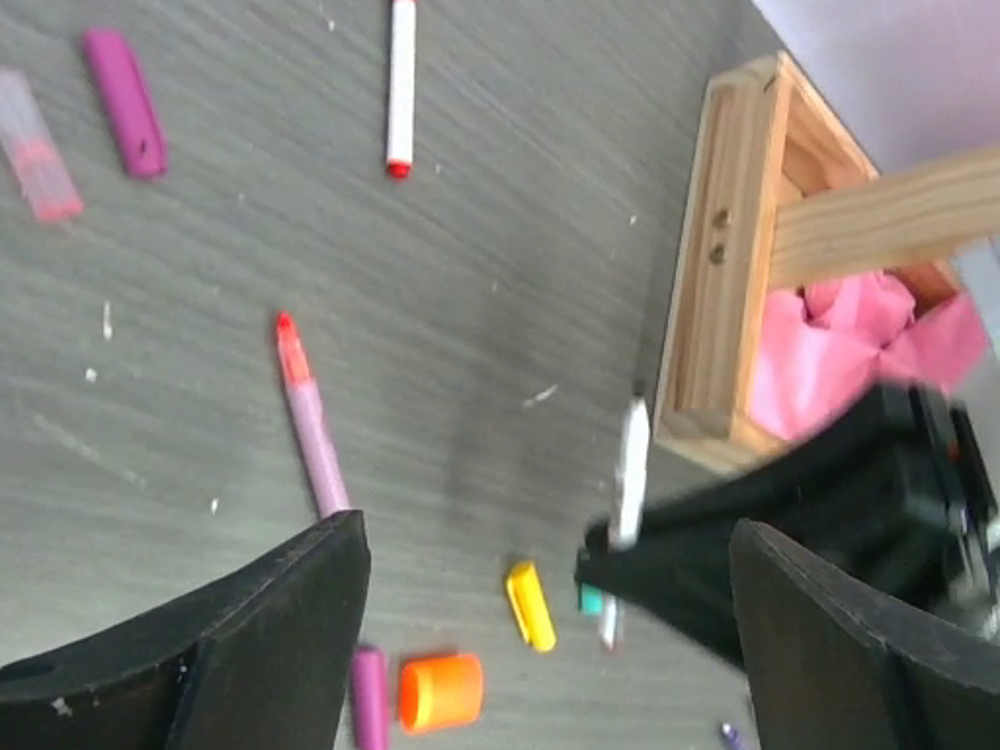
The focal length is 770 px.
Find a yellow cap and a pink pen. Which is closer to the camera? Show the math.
Yellow cap: at (526, 596), depth ≈ 34.4 cm
Pink pen: at (299, 385), depth ≈ 27.0 cm
Compare the depths: 27.0 < 34.4
Closer to the camera: pink pen
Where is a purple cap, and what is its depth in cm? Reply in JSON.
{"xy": [370, 678], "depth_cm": 28.6}
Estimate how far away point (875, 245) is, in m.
0.381
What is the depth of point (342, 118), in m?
0.293
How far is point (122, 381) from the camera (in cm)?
23.6
